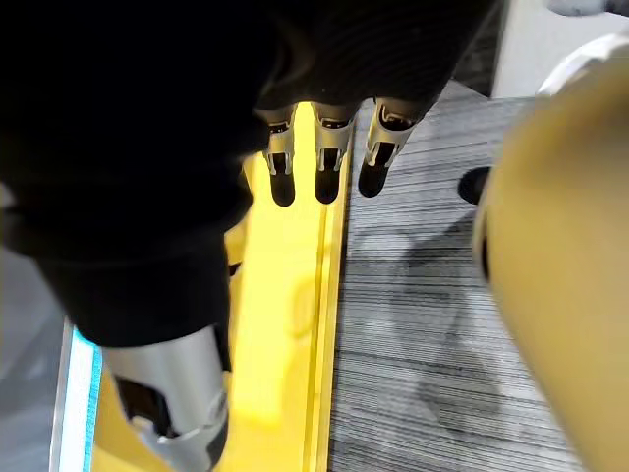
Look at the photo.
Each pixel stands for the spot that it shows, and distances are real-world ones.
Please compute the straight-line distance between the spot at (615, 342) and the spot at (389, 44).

approx 12.3 cm

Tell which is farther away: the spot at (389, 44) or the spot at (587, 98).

I'd go with the spot at (587, 98).

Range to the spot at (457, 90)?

Somewhere near 52.9 cm.

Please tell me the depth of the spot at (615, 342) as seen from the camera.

Its depth is about 9.9 cm.

